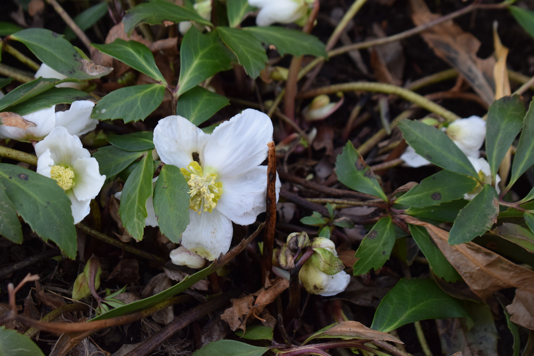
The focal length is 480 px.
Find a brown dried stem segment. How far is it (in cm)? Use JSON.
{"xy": [270, 213], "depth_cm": 24.4}
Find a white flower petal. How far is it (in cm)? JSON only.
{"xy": [238, 144], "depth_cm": 24.0}
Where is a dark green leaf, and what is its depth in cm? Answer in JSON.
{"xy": [58, 54], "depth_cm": 25.8}
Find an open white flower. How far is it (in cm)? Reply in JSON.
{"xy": [219, 175], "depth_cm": 25.1}
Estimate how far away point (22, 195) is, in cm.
22.2
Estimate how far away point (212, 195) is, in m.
0.24
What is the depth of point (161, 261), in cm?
27.3
